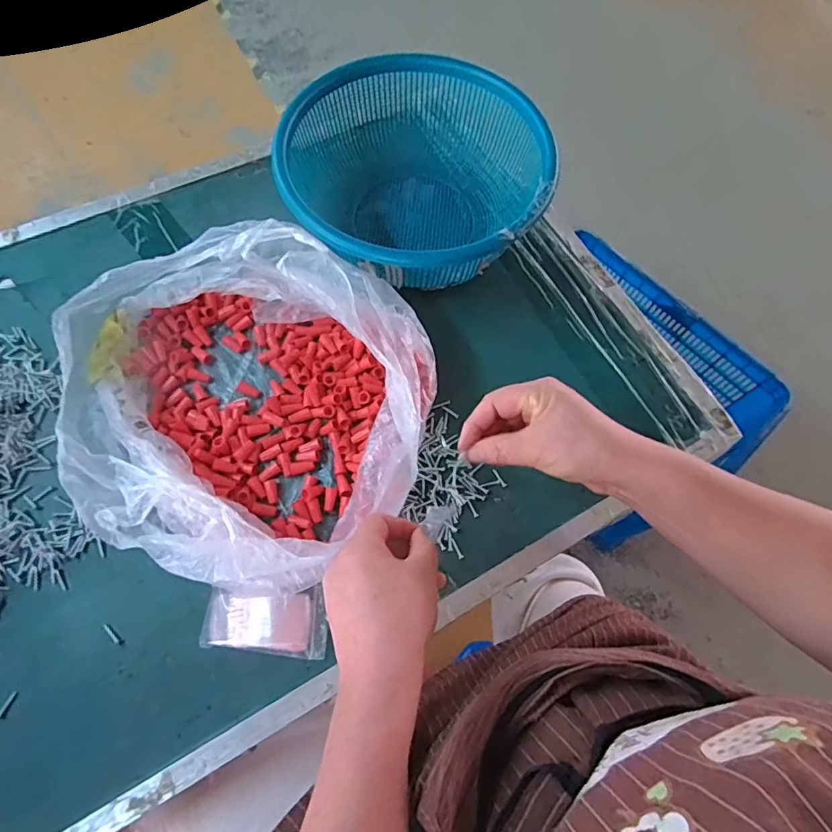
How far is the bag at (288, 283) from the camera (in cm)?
47.2
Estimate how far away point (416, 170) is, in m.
0.495
